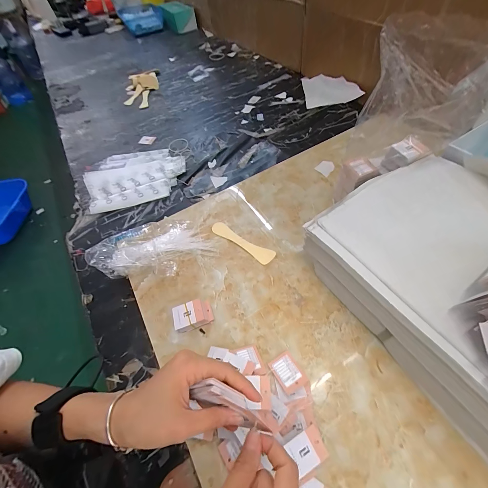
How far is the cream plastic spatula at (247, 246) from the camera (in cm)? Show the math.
Endpoints: (211, 226), (272, 260)
True size ≈ 14.3 cm
Apparent size = √((272 - 211)² + (260 - 226)²) = 70 px
Focal length ≈ 250 px
Distance = focal length · true size / apparent size = 250 · 14.3 / 70 = 51.1 cm
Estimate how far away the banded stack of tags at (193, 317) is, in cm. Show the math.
Endpoints: (173, 320), (211, 308)
True size ≈ 6.7 cm
Apparent size = √((211 - 173)² + (320 - 308)²) = 40 px
Distance = focal length · true size / apparent size = 250 · 6.7 / 40 = 41.9 cm
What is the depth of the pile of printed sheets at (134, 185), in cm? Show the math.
Endpoints: (84, 185), (185, 164)
True size ≈ 28.5 cm
Apparent size = √((185 - 84)² + (185 - 164)²) = 103 px
Distance = focal length · true size / apparent size = 250 · 28.5 / 103 = 69.2 cm
